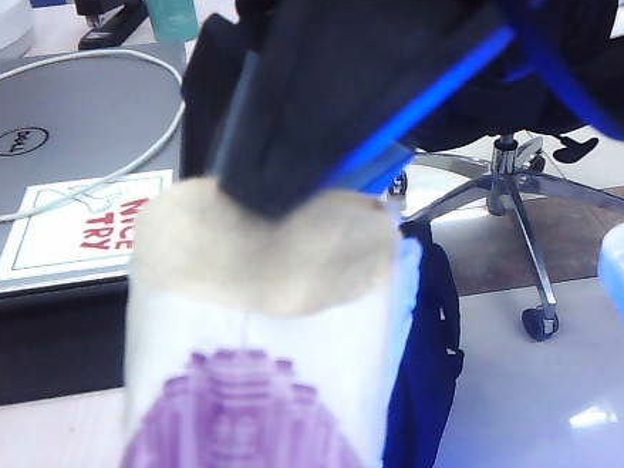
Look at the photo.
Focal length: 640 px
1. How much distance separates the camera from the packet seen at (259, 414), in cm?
About 8.1 cm.
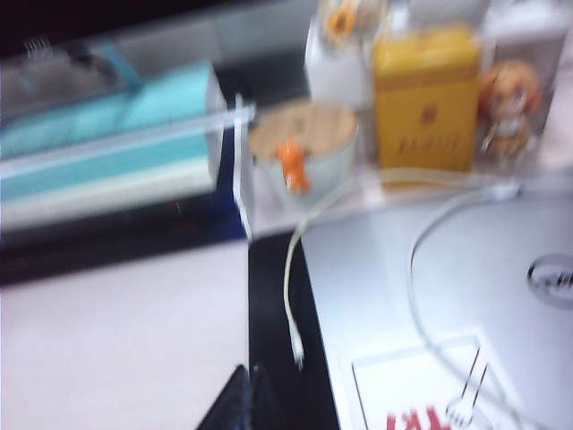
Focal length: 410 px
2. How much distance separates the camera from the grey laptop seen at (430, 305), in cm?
About 27.5 cm.
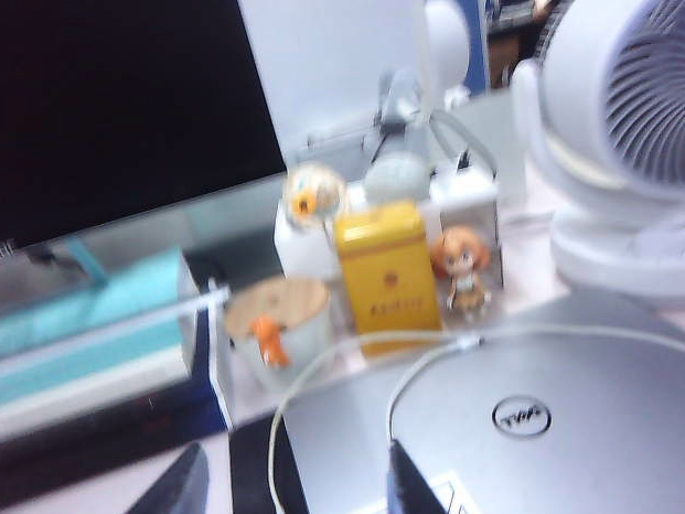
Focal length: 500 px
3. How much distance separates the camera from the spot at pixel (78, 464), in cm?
About 43.7 cm.
